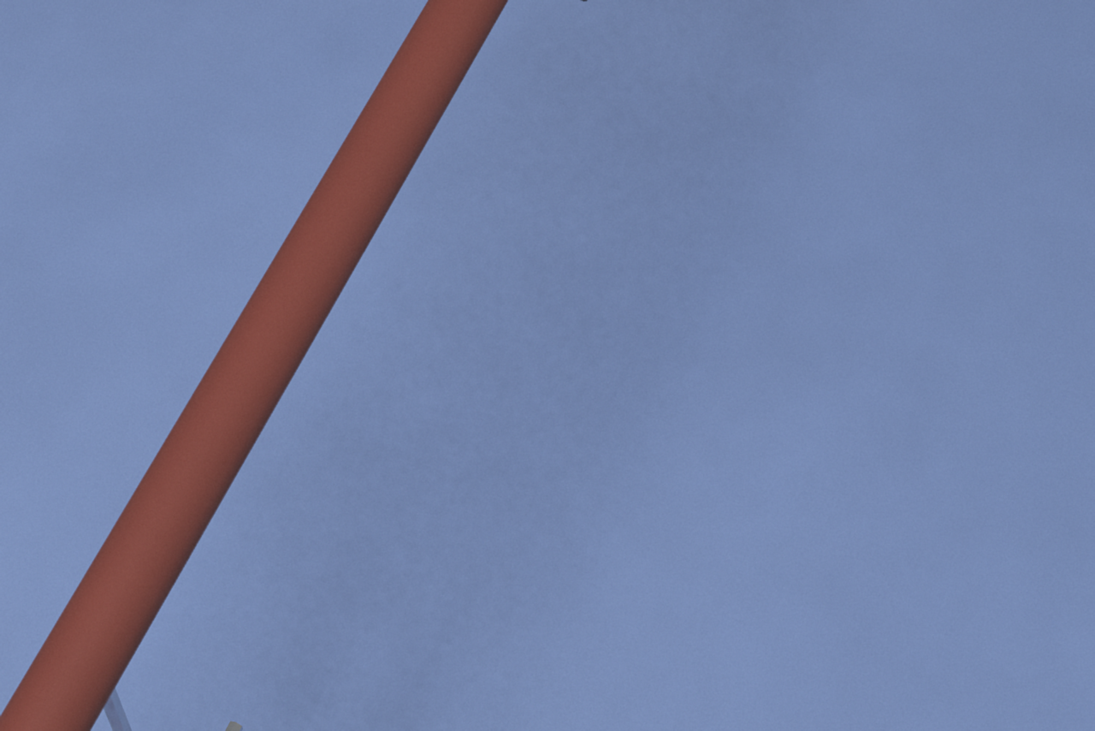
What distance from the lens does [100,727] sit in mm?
494

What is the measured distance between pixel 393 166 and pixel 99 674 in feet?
0.35

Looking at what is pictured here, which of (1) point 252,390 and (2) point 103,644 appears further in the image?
(1) point 252,390

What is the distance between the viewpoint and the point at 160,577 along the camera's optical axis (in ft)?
1.04

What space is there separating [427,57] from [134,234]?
0.737 ft

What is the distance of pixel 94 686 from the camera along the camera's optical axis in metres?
0.31

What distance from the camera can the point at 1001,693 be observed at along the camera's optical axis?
1.630 feet

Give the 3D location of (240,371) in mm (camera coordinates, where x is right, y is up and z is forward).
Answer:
(-53, -1, 333)

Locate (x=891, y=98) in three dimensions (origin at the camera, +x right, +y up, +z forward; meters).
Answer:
(0.106, 0.082, 0.589)

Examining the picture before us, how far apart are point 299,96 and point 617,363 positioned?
0.14 meters

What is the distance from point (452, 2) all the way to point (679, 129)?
0.721ft

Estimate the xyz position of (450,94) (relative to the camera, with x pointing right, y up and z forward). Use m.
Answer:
(-0.019, 0.052, 0.369)

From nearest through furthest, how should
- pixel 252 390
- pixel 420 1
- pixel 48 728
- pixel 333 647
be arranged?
pixel 48 728
pixel 252 390
pixel 333 647
pixel 420 1

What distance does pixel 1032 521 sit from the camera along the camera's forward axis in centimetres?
52.0

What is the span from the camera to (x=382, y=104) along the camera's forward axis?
361 mm

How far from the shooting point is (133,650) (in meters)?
0.32

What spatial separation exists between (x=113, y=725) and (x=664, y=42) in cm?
32.9

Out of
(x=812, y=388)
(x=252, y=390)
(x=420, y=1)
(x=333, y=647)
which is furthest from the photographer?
(x=420, y=1)

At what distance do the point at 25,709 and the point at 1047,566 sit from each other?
0.30m

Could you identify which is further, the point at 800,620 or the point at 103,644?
the point at 800,620

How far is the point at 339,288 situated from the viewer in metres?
0.35

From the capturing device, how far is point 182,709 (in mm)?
496
